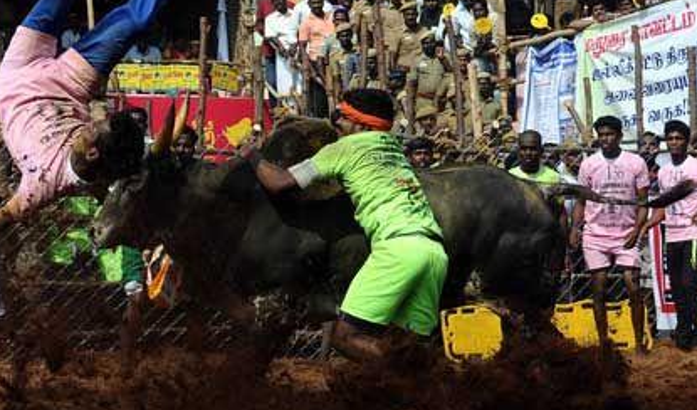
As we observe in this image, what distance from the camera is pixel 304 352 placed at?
1084 centimetres

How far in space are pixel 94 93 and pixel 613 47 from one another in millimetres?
9181

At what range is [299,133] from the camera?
23.6ft

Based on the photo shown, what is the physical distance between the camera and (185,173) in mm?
7012

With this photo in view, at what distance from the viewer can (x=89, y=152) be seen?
6.40m

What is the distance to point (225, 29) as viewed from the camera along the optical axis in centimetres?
2306

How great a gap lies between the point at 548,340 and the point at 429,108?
32.0ft

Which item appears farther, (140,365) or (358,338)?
(140,365)

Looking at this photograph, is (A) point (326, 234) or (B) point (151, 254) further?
(B) point (151, 254)

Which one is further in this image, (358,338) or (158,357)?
(158,357)

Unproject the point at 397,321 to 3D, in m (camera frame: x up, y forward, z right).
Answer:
(-0.52, 6.55, 0.22)

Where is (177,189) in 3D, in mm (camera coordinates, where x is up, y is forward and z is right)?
(76, 6968, -820)

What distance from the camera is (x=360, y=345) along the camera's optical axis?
6.39 metres

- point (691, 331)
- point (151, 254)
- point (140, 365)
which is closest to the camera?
point (140, 365)

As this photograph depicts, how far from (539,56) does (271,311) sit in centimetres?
1047

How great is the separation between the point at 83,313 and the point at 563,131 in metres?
7.72

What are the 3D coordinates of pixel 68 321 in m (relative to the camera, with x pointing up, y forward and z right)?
(-0.75, 9.27, -1.79)

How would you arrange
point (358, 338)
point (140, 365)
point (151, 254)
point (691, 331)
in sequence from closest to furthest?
1. point (358, 338)
2. point (140, 365)
3. point (151, 254)
4. point (691, 331)

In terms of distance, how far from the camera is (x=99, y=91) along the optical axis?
23.5 ft

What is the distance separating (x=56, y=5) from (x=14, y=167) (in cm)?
347

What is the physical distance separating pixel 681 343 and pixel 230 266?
18.6ft

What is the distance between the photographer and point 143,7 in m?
7.09

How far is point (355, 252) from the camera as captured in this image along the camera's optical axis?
6904 millimetres
